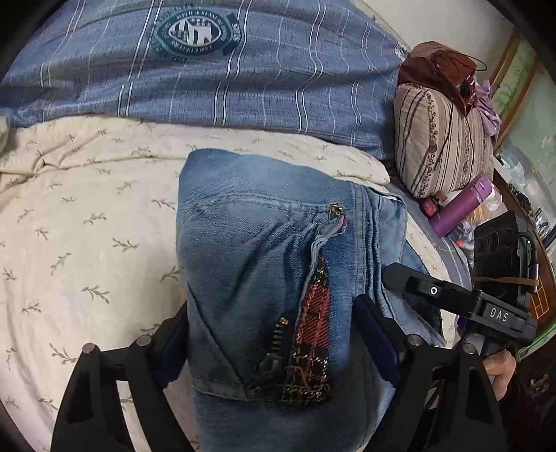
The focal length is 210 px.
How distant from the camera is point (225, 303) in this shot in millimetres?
88

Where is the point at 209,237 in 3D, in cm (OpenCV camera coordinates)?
(-3.0, -0.1, 9.3)

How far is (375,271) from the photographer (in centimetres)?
12.0

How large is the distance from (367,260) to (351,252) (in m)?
0.014

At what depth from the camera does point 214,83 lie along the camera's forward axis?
259 mm

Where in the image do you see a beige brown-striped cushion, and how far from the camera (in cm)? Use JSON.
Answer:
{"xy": [441, 139], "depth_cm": 36.9}

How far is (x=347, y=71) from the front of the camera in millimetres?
339

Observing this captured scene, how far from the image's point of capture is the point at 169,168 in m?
0.214

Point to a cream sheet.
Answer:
(87, 223)

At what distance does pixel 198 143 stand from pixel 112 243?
180 millimetres

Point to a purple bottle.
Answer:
(462, 205)

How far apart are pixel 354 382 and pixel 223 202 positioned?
11.0 cm

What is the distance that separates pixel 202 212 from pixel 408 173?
1.901 feet

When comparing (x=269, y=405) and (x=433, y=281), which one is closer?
(x=269, y=405)

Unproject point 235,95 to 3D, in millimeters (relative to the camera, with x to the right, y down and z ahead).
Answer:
(-70, -241, 294)

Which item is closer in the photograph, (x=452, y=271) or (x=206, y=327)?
(x=206, y=327)

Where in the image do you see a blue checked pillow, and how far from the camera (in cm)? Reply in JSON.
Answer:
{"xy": [243, 70], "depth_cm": 26.2}

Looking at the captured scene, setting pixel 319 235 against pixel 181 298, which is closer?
pixel 319 235

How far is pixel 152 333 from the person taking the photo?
0.373ft

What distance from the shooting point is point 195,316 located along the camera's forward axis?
86 millimetres

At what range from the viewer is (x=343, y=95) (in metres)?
0.396
